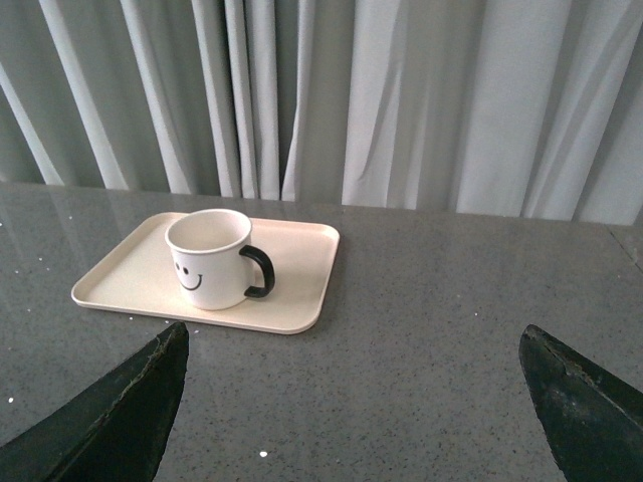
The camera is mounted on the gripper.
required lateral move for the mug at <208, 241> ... Left
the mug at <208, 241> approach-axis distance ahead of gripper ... 360 millimeters
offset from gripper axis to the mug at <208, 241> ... Left 151 millimeters / down 176 millimeters
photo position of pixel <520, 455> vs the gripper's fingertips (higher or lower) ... Lower
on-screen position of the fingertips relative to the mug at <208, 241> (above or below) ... Below
